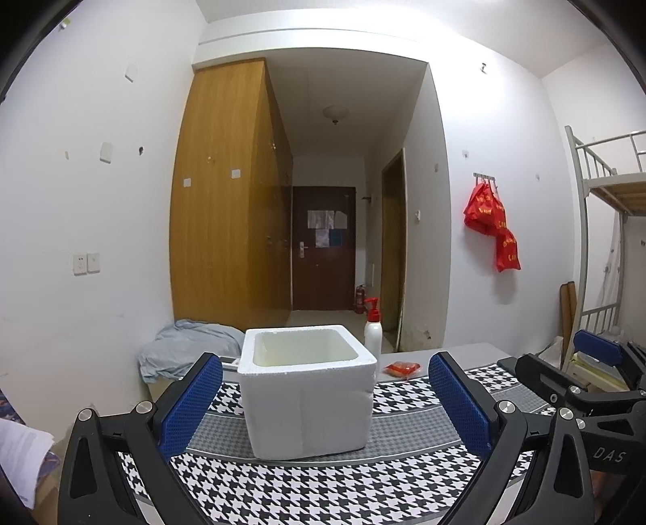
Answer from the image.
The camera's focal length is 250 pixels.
Query: Range to the spot at (138, 309)? Answer in a sentence.
Result: The spot at (138, 309) lies at roughly 1.09 metres from the camera.
Query: Camera-wise, the spot at (335, 184) or the spot at (224, 238), which is closer? Answer in a sentence.
Result: Comparing how far the spot at (335, 184) and the spot at (224, 238) are from the camera, the nearer is the spot at (224, 238).
Query: Does the gap between the lens and the spot at (221, 215) exceed 3 metres? (Y/N)
Result: N
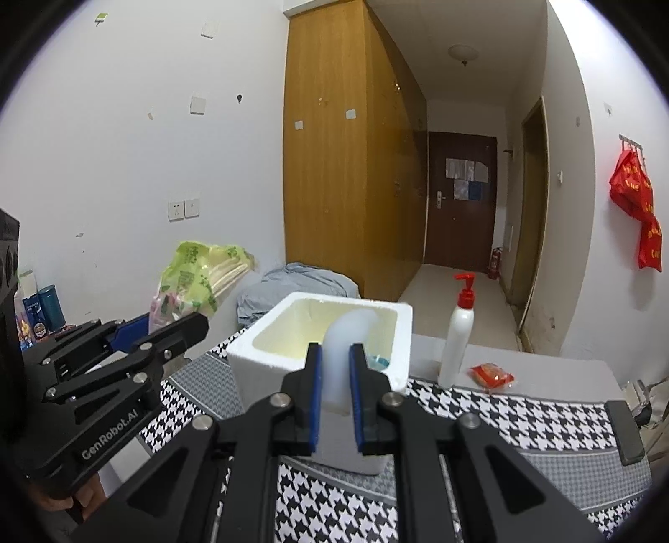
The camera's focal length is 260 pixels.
Query: Range to the spot at (274, 402)? Answer in a sentence.
Result: The spot at (274, 402) lies at roughly 0.08 metres from the camera.
Query: Camera-wise, the spot at (377, 100) or the spot at (432, 491), which is closer? Answer in a sentence.
Result: Comparing how far the spot at (377, 100) and the spot at (432, 491) are from the camera, the nearer is the spot at (432, 491).
Query: Does the gap between the lens and the spot at (499, 192) exceed 2 metres? (Y/N)
Result: Y
